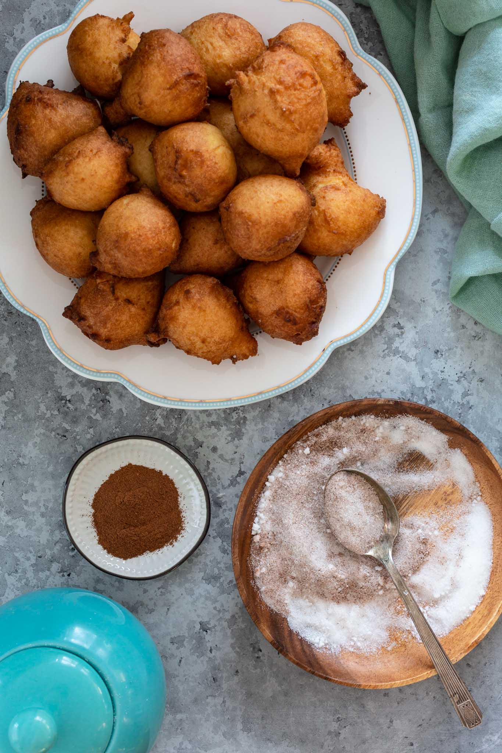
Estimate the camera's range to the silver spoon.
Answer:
Depth: 47.8 cm.
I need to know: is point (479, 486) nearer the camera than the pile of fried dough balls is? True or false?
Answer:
false
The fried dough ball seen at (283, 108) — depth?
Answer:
The fried dough ball seen at (283, 108) sits about 41.3 cm away.
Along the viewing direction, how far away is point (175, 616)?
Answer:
Point (175, 616) sits about 51.6 cm away.
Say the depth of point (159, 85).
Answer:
It's 42.0 cm away.
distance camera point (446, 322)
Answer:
Approximately 51.3 cm.
